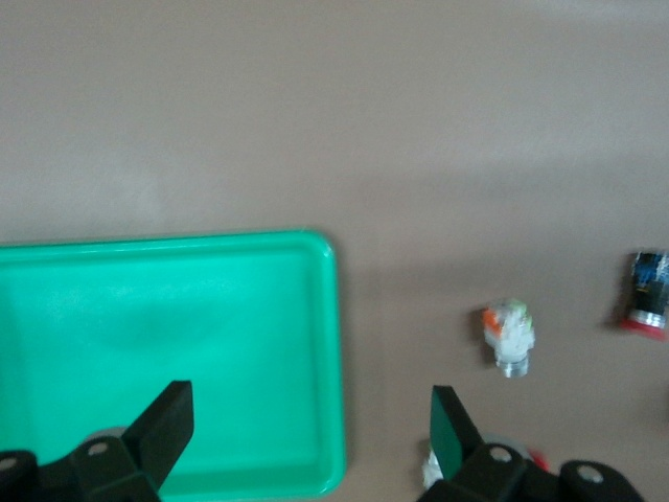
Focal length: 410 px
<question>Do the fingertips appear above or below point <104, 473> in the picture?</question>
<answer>above</answer>
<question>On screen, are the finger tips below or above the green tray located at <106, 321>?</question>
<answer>below</answer>
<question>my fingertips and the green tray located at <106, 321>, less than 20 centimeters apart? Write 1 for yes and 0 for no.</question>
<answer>0</answer>
